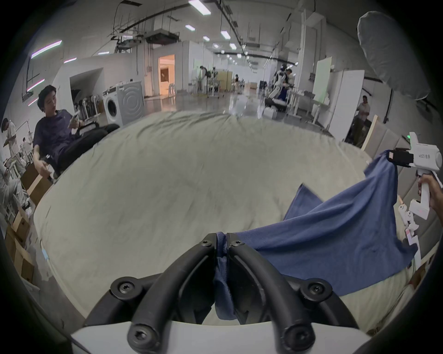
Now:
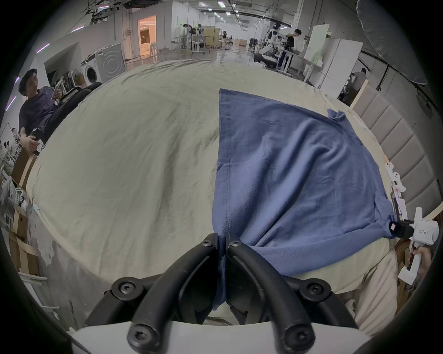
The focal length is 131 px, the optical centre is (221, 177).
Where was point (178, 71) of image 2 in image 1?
[196, 130]
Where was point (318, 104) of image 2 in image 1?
[335, 163]
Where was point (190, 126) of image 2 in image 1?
[212, 225]
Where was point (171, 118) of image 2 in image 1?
[191, 210]
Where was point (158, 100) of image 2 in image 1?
[175, 175]
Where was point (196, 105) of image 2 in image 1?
[216, 190]
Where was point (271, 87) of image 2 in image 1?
[290, 153]
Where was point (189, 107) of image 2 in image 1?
[209, 194]
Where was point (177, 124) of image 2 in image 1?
[198, 219]
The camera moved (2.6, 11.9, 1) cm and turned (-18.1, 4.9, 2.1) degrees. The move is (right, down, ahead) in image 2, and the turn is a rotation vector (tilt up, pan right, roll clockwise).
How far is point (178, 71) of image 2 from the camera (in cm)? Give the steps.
Same point in image 1: (196, 130)
Lens distortion: too large to triangulate
Depth by eye ~ 48.0 cm
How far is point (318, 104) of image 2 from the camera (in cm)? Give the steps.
Same point in image 1: (335, 163)
Lens distortion: too large to triangulate
Depth by eye ~ 46.5 cm
